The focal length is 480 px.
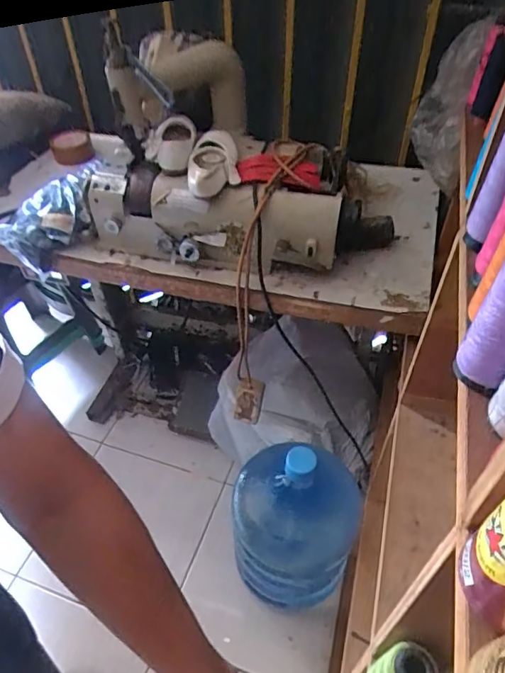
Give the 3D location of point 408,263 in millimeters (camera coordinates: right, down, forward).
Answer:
(280, -132, 858)

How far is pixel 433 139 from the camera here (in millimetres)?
797

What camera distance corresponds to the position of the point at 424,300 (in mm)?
769

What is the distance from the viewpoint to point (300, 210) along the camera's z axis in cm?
76.9

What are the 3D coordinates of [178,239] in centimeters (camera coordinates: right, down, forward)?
(-13.2, -17.4, 85.4)

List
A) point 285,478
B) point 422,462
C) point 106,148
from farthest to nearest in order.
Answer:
point 106,148, point 285,478, point 422,462

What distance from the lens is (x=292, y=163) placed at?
838 millimetres

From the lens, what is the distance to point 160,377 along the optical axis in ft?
4.95

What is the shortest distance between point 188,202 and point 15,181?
1.636ft

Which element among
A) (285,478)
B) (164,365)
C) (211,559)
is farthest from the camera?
(164,365)

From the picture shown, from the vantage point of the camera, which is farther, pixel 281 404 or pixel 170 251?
pixel 281 404

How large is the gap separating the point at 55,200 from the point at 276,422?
2.250ft

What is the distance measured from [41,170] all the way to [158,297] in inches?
27.03

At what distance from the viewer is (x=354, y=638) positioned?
77.2 centimetres

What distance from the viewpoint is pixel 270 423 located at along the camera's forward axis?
1.16 metres

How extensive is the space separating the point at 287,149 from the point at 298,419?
0.61 meters

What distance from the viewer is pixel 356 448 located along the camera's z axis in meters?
1.10

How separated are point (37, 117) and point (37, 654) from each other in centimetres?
111.5

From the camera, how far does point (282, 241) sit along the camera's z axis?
31.86 inches

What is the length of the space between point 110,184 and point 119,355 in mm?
791

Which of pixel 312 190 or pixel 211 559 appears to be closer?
pixel 312 190

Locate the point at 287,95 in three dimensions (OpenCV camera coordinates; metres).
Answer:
(0.082, -0.565, 1.120)

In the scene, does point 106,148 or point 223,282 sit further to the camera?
point 106,148
